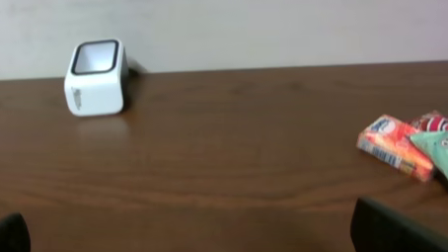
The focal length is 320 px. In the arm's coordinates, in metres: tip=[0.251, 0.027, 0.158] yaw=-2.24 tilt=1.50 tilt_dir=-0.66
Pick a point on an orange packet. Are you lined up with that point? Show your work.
Orange packet: pixel (383, 138)
Spot straight below the gripper: below the picture
Gap right in the picture: about 0.204 m
Gap up in the picture: about 0.225 m
Picture right, in the arm's axes = (cos(yaw), sin(yaw)) = (cos(-2.24), sin(-2.24)) = (-0.620, -0.784)
Picture up, in the arm's axes = (-sin(yaw), cos(yaw)) = (0.784, -0.620)
Move = gap right * picture right + gap up * picture up = 0.204 * (-0.620, -0.784) + 0.225 * (0.784, -0.620) = (0.050, -0.299) m
Goal = tip + move = (0.251, 0.027) + (0.050, -0.299) = (0.301, -0.272) m
Length of the move = sqrt(0.050^2 + (-0.299)^2) = 0.303 m
Lined up (within 0.02 m)? 0.303 >= 0.02, so no
